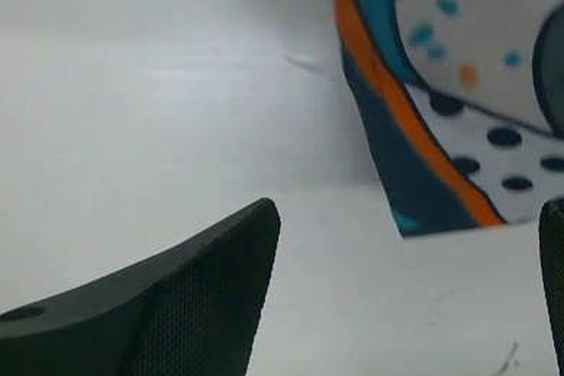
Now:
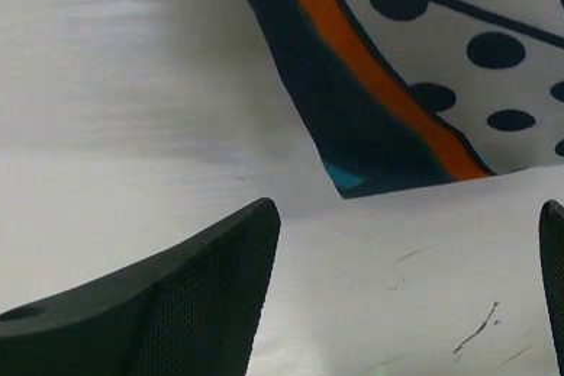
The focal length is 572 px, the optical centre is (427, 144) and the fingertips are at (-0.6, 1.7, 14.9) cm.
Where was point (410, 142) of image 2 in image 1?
[450, 196]
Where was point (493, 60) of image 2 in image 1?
[503, 143]
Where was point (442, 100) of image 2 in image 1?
[472, 168]
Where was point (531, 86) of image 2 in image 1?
[527, 160]
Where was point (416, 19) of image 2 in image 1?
[457, 117]
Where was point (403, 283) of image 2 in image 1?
[439, 320]
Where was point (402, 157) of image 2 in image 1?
[444, 207]
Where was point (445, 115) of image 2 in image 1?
[474, 178]
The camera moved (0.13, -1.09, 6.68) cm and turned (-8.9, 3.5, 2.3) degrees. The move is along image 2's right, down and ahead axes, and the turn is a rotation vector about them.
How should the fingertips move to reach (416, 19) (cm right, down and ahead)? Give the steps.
Match in image 1: (457, 117)
Lens distortion: small, but there's too little parallax to triangulate reliably
Estimated depth ≈ 13.2 cm
Right of the camera = (x - centre x) * depth / focal length = (416 - 427) * 13.2 / 572 = -0.3 cm
Down from the camera = (y - centre y) * depth / focal length = (19 - 144) * 13.2 / 572 = -2.9 cm
From the fingertips = (right, down, depth) - fingertips = (-0.3, -2.9, 13.2) - (-0.6, 1.7, 14.9) = (0.3, -4.6, -1.7) cm
Would the fingertips close on that exact spot? no
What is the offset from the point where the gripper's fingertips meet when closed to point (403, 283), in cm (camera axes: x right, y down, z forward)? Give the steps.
Match in image 1: (439, 320)
Lens distortion: small
With the camera's turn undone = (439, 320) rotated by (8.9, -3.5, -2.3) degrees = (409, 227)
Shift in y = 227 - 283 = -56 px
Pixels from centre = 227 - 144 = 83 px
Depth = (focal length * move down - pixels from centre * move ahead) / shift = (572 * (-1.09) - 83 * 6.68) / (-56) = (-623.48 - 554.44) / (-56) = -1177.92 / (-56) = 21.0 cm
Right of the camera = (x - centre x) * depth / focal length = (403 - 427) * 21.0 / 572 = -0.9 cm
Down from the camera = (y - centre y) * depth / focal length = (283 - 144) * 21.0 / 572 = 5.1 cm
From the fingertips = (right, down, depth) - fingertips = (-0.9, 5.1, 21.0) - (-0.6, 1.7, 14.9) = (-0.3, 3.4, 6.1) cm
Would the fingertips close on that exact spot? no
